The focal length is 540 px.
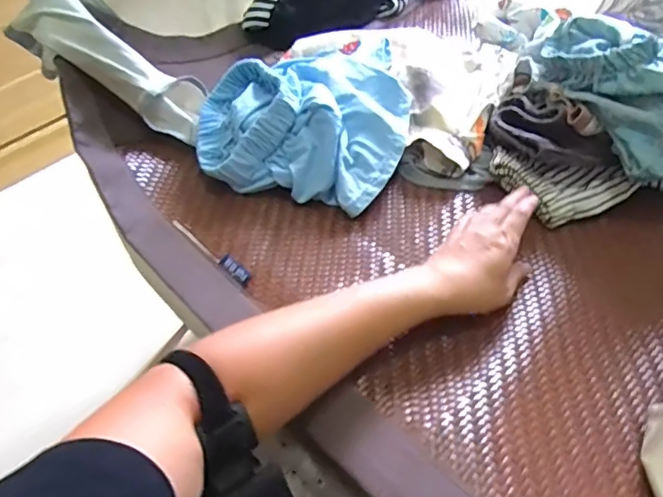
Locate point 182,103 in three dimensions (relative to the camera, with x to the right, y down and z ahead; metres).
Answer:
(-0.181, -0.177, 0.663)

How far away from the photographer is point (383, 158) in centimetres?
56.3

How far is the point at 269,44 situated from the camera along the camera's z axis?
0.79 meters

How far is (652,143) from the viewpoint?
0.49 m

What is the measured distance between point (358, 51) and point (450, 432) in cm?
46.0

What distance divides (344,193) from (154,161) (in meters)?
0.23

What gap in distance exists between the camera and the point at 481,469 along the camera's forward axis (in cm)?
38.8

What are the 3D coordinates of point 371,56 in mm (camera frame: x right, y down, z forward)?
(49, -236, 654)

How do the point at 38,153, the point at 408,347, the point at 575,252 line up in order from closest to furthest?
1. the point at 408,347
2. the point at 575,252
3. the point at 38,153

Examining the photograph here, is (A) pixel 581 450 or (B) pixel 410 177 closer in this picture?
(A) pixel 581 450

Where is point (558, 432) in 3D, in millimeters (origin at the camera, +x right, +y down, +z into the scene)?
(176, 143, 416)

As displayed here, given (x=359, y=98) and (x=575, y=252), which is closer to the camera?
(x=575, y=252)

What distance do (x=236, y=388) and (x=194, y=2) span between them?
0.62 metres

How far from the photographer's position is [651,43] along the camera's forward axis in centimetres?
49.6

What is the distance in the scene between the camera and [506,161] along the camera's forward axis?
561 mm

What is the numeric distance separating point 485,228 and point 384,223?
0.11m

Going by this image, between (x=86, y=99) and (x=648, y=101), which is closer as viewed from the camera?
(x=648, y=101)

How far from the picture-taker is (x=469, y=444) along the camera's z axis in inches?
15.80

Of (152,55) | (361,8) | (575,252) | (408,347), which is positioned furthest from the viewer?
(361,8)

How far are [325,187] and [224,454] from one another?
0.30m

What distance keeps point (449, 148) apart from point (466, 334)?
20.6 centimetres

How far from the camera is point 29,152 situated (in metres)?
1.27

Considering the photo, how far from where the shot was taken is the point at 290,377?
37.4cm
